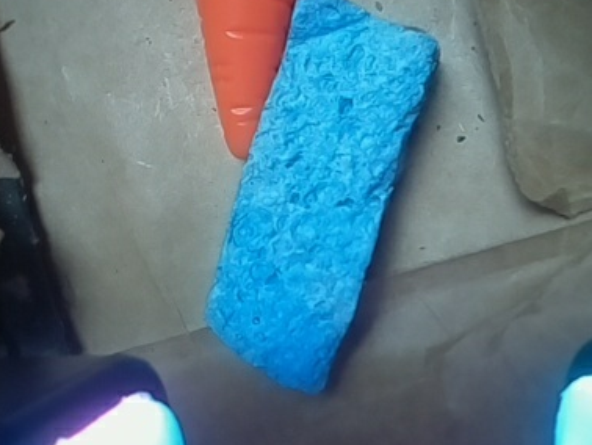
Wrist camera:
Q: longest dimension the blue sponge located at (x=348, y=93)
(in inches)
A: 2.5 inches
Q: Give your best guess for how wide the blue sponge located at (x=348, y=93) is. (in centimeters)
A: 2.5 centimeters
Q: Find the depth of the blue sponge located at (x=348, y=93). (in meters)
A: 0.088 meters
